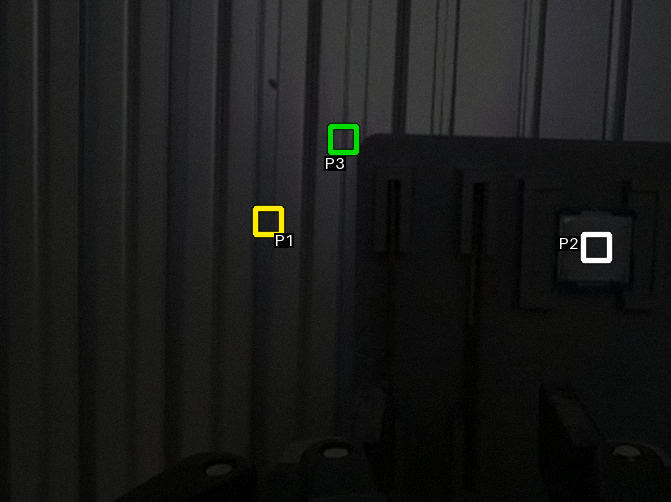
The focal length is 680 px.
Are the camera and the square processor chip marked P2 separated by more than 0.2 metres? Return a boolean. true
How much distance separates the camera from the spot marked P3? 0.306 metres
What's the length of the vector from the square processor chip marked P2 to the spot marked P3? 0.122 metres
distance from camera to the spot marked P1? 0.315 metres
